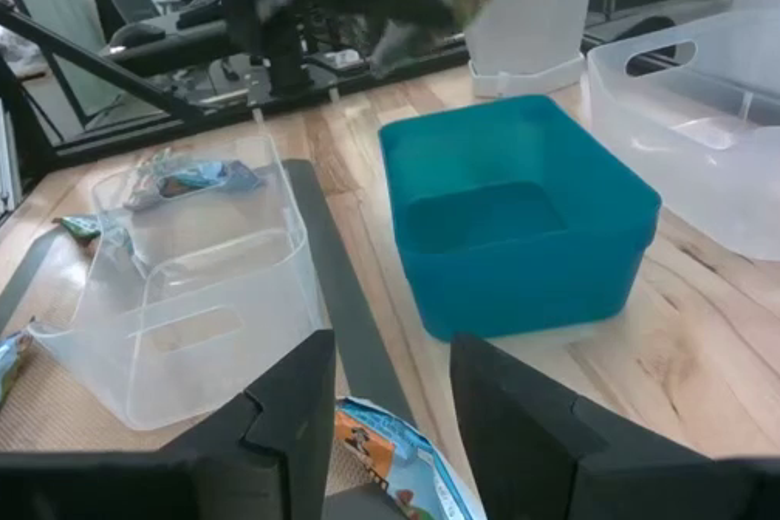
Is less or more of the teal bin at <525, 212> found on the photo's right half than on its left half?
more
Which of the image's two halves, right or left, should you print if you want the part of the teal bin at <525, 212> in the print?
right
